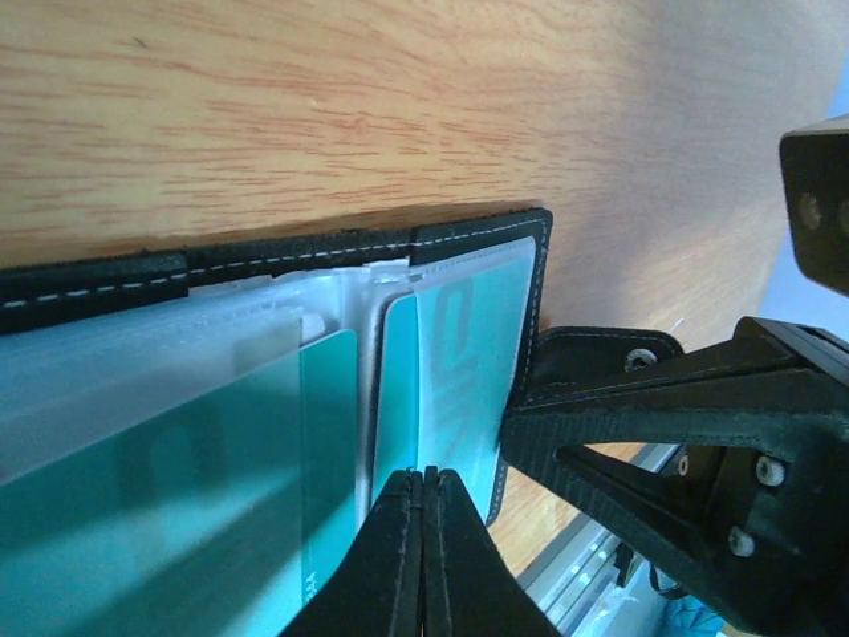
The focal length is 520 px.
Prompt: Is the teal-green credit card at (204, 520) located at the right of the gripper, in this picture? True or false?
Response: false

